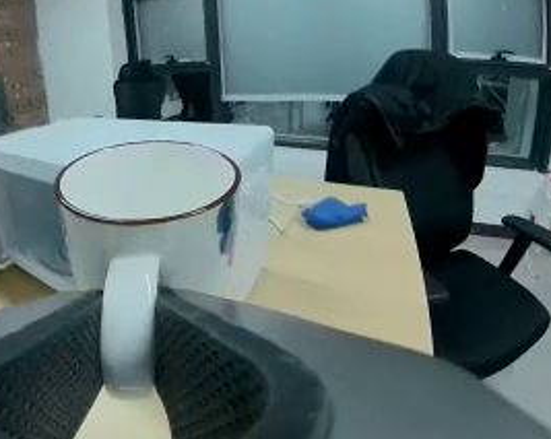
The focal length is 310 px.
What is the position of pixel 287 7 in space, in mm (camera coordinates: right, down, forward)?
(230, -1677, 2298)

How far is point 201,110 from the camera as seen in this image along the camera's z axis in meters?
2.88

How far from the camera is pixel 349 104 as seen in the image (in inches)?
39.21

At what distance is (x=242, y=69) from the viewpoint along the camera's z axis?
8.542 feet

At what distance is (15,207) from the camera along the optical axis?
0.45m

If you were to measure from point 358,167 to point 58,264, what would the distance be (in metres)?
0.92

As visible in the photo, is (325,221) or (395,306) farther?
(325,221)

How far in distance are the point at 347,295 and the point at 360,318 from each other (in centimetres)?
5.3

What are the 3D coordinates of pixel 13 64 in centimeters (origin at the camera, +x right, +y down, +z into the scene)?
(-266.0, -158.7, 220.3)

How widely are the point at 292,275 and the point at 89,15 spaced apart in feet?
10.22

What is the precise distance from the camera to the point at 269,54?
250.7 cm

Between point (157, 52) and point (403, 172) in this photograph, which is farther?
point (157, 52)

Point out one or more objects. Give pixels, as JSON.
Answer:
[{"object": "cup", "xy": [147, 211]}]

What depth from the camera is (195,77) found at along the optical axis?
268.3 cm

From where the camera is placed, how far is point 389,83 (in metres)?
1.00

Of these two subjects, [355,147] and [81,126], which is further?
[355,147]

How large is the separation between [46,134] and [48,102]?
3.36 meters

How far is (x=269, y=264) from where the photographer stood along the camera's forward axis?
0.64 meters
